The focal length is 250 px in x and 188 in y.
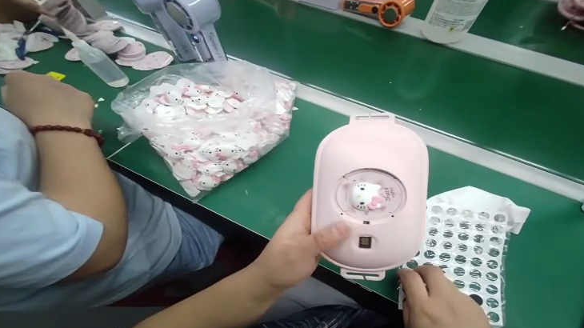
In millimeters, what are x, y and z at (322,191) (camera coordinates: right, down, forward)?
(27, 32, 214)

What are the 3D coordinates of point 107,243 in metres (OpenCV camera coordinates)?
(-0.209, 0.120, 0.288)

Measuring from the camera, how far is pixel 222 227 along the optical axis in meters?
0.526

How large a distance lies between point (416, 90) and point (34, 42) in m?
0.844

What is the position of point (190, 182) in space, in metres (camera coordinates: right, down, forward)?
(-0.137, 0.035, 0.358)

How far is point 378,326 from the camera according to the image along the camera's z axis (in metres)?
0.348

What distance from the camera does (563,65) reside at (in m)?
0.546

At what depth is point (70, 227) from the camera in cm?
25.0

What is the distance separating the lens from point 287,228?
212 mm

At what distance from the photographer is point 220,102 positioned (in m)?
0.446

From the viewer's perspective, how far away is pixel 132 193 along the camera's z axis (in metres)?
0.470

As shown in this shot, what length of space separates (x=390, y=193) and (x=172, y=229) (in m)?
0.427

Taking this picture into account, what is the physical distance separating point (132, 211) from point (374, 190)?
0.418 m

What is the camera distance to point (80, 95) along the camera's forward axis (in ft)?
1.313

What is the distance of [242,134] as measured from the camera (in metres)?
0.365
